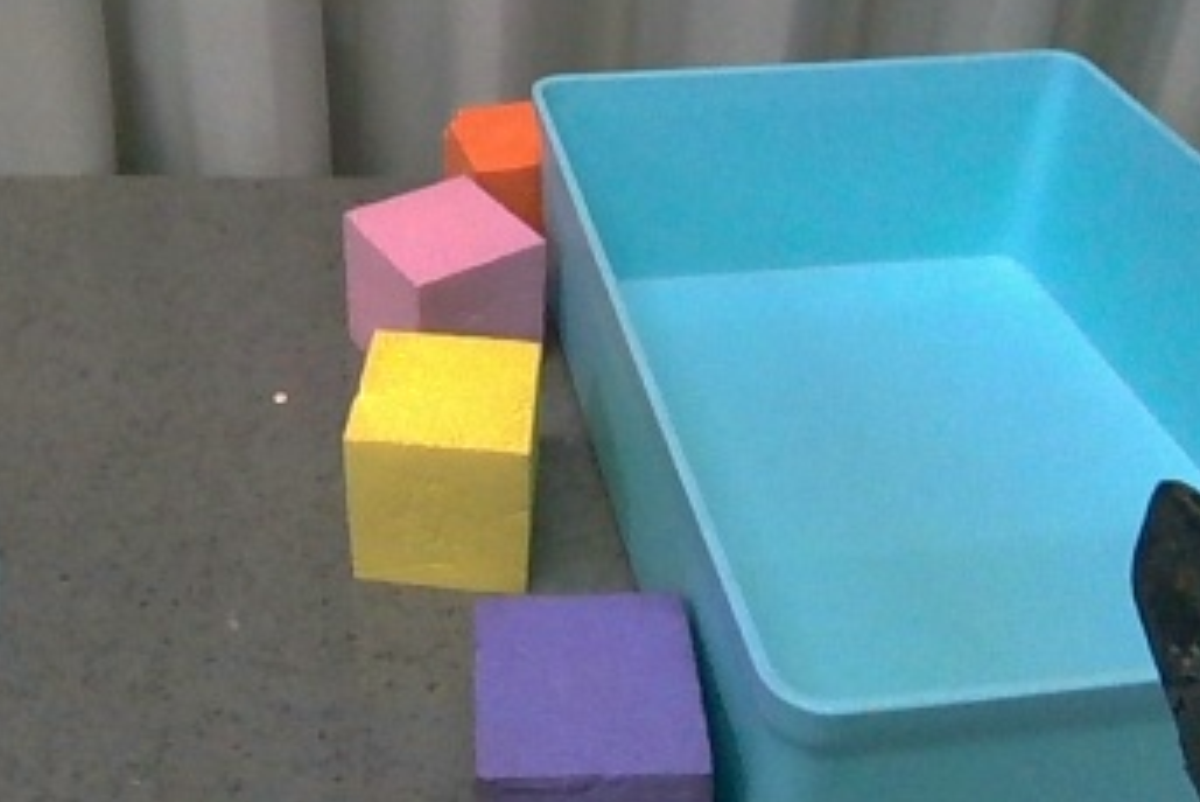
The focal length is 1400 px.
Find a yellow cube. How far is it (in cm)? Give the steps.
Position in the image: (439, 443)
Endpoints: (430, 583), (448, 339)
Span in the image = sqrt((448 - 430)^2 + (583 - 339)^2) = 245 px
Actual span ≈ 8.1 cm
Distance from the camera = focal length * actual span / span in the image = 1400 * 8.1 / 245 = 46.3 cm
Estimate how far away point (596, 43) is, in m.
0.74
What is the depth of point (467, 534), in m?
0.45
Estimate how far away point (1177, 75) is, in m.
0.68
